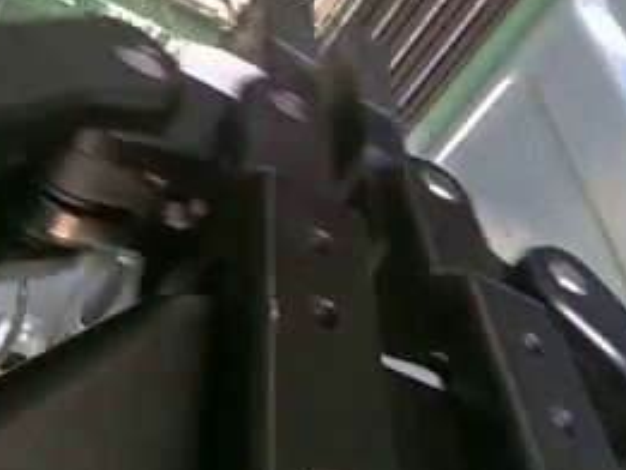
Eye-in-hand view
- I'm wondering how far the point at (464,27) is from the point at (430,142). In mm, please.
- about 39 mm
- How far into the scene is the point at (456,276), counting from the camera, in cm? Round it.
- about 10 cm
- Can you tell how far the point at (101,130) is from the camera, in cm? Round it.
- about 10 cm
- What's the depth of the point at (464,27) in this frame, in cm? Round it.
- about 27 cm
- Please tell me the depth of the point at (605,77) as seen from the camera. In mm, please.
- about 235 mm
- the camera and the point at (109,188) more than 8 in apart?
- no
